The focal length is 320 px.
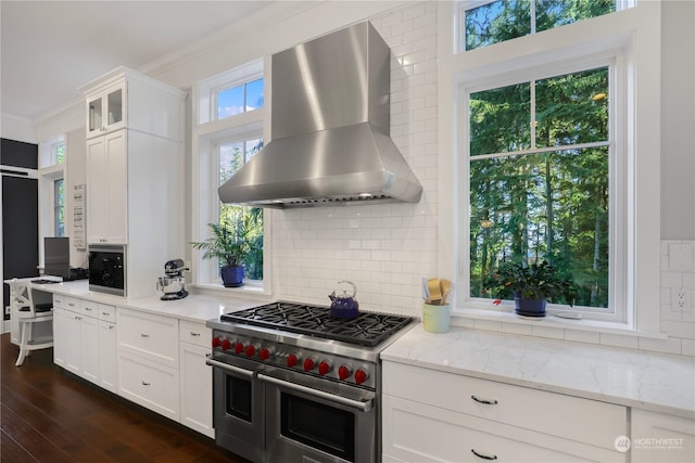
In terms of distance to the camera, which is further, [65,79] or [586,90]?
[65,79]

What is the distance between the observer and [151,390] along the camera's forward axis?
2.60 meters

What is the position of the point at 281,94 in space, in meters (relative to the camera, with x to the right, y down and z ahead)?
(-0.48, -0.99, 2.35)

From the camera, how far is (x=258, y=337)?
1975mm

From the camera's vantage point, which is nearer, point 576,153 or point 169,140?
point 576,153

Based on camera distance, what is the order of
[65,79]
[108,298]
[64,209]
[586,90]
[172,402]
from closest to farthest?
[586,90]
[172,402]
[108,298]
[65,79]
[64,209]

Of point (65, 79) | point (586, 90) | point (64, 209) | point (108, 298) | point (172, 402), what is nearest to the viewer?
point (586, 90)

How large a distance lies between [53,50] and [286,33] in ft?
8.52

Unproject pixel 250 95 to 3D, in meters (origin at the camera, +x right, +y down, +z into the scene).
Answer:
(-0.96, -1.34, 3.21)

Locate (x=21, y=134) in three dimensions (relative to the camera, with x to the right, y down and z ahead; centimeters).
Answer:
(-542, -160, 539)

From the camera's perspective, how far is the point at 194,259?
333cm

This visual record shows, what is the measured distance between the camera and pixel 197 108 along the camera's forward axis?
3318 millimetres

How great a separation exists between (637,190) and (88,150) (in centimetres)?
454

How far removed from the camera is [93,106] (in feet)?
11.0

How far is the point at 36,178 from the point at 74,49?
3.43 meters

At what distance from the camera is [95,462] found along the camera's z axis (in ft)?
7.11

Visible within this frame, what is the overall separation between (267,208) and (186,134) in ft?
4.93

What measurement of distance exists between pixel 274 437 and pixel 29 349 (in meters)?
4.08

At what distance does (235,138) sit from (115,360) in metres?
2.32

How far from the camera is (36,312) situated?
155 inches

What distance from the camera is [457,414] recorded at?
1437mm

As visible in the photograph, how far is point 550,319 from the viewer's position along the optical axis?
1.86 m

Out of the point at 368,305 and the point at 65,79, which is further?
the point at 65,79
